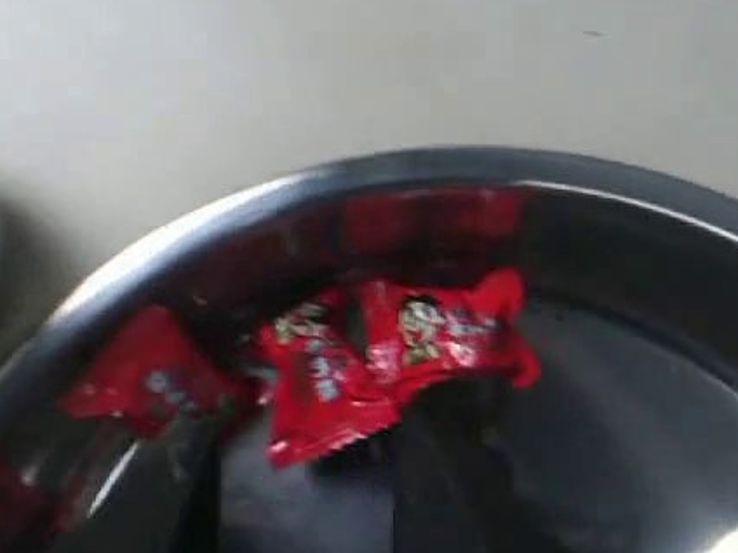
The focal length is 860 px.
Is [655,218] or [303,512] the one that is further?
[303,512]

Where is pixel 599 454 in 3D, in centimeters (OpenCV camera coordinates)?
(5.0, 3.9, 19.4)

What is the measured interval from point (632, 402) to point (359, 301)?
6.4 cm

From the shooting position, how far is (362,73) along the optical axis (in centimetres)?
21.0

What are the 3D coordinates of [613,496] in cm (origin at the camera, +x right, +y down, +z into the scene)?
(5.3, 4.8, 19.3)

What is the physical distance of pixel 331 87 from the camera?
0.688 ft

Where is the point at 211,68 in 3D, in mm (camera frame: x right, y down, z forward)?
(-40, -52, 212)

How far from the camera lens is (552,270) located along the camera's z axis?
0.633 feet

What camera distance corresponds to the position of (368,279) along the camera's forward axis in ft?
0.639

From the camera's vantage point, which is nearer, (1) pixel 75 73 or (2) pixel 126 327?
(2) pixel 126 327

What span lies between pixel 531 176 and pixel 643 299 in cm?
4.3

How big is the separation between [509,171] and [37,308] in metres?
0.118

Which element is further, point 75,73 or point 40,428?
point 75,73

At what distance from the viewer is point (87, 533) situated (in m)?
0.083

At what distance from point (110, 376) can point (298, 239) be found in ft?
0.158

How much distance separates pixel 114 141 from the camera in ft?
0.692

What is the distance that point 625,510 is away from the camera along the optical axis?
19.2cm

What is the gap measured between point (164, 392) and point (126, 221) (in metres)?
0.049

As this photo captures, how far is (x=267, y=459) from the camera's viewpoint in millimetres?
198

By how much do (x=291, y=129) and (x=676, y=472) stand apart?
0.382 feet

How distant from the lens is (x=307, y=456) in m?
0.181
